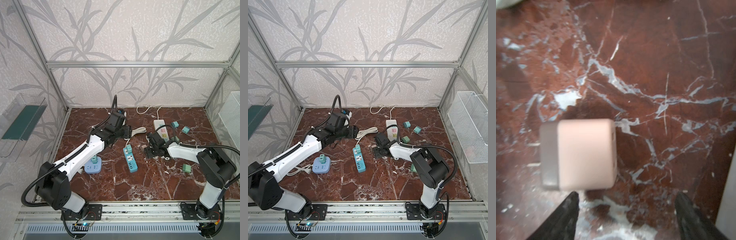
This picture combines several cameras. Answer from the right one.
**How far must the arm move sideways so the gripper is aligned with the pale pink plug at pixel [583, 153] in mm?**
left by 23 mm

**up or down in the picture so the gripper points at the pale pink plug at pixel [583, 153]**
up

